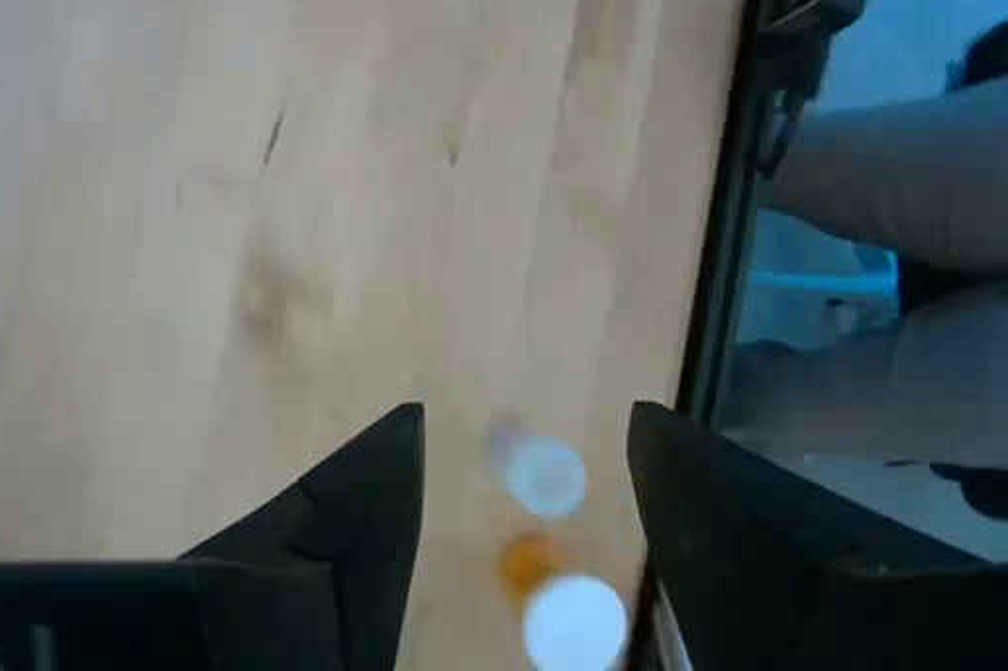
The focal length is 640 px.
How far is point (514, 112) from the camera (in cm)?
33.1
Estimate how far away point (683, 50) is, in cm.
35.0
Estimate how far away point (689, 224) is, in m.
0.350
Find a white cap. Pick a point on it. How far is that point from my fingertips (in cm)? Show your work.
Where the fingertips would meet: at (523, 434), depth ≈ 11.0 cm
White cap: at (573, 613), depth ≈ 26.4 cm
Ahead = object depth - fingertip depth = 26.4 - 11.0 = 15.4 cm
Right of the fingertips ≈ 3.5 cm
Down from the fingertips ≈ 10.2 cm
Distance = √(ahead² + right² + down²) = √(15.4² + 3.5² + 10.2²) = 18.8 cm
